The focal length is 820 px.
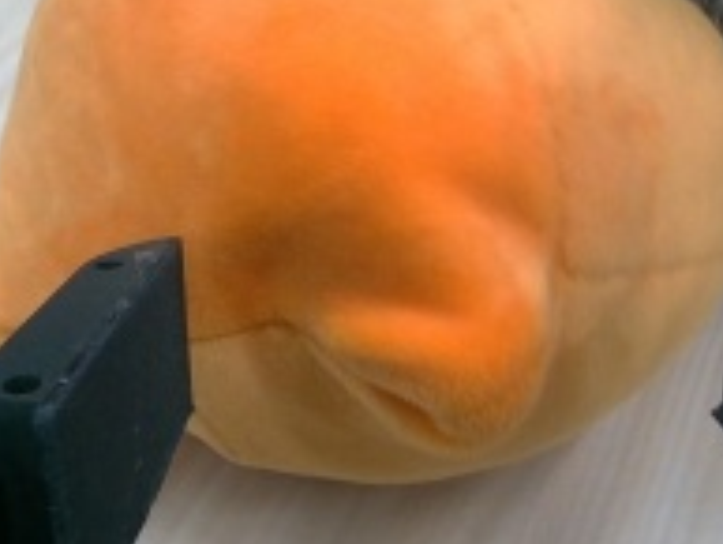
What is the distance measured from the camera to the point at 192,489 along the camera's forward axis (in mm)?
170

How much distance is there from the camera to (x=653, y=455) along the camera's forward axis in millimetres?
172

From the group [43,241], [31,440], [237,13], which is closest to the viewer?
[31,440]

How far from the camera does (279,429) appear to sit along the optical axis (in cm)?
11.6

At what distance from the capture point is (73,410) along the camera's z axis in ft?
0.229

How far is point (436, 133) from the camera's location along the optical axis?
0.279 ft

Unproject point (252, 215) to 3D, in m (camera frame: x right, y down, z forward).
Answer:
(-0.012, -0.006, 0.094)

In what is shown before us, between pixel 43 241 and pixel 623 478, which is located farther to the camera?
pixel 623 478

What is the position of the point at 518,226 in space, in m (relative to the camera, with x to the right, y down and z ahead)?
(0.017, -0.005, 0.088)

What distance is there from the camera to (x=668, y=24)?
122mm

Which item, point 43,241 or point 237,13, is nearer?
point 237,13

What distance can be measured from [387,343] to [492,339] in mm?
11

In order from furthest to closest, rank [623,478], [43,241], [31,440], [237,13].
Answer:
1. [623,478]
2. [43,241]
3. [237,13]
4. [31,440]

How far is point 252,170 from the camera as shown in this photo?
3.55 inches

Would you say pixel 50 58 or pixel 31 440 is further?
pixel 50 58

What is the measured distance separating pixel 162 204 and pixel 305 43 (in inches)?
1.05

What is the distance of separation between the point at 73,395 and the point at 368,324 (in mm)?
33

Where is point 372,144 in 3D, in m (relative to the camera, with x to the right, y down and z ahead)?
(0.001, -0.013, 0.086)

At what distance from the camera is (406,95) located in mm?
85

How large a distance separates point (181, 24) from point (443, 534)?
11.4 centimetres

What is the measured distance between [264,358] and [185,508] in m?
0.077

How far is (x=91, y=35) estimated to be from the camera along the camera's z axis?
9.5cm

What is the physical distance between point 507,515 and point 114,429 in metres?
0.107
